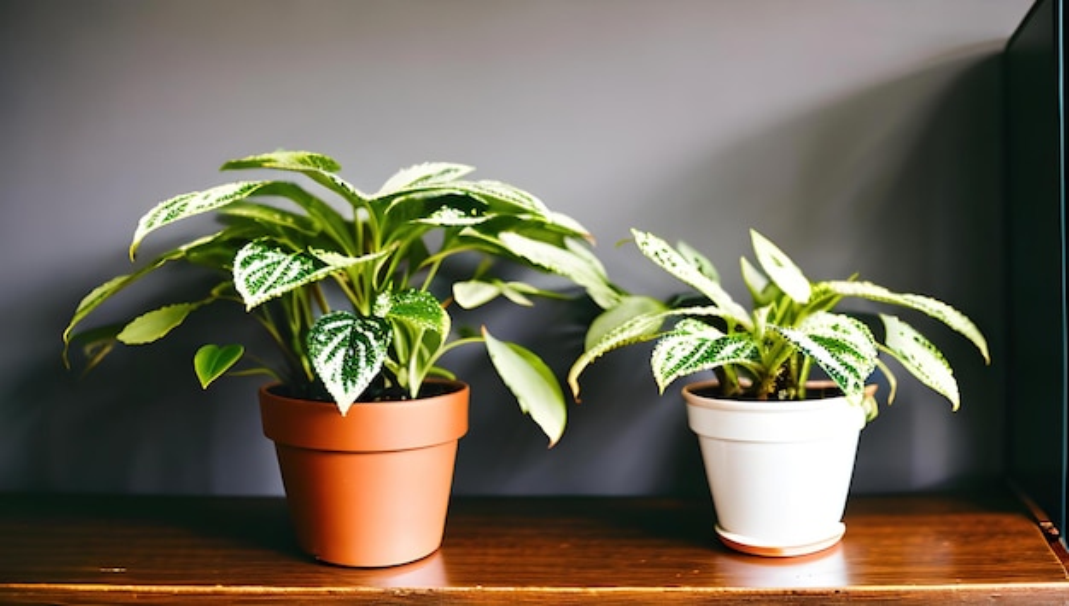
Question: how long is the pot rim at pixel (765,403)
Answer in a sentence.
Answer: The overall length of the pot rim at pixel (765,403) works out to 14.0 centimetres.

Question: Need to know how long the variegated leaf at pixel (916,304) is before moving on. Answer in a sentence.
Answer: The real-world length of the variegated leaf at pixel (916,304) comes to approximately 12.4 centimetres.

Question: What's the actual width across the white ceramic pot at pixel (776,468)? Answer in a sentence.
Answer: The estimated width of the white ceramic pot at pixel (776,468) is 12.7 centimetres.

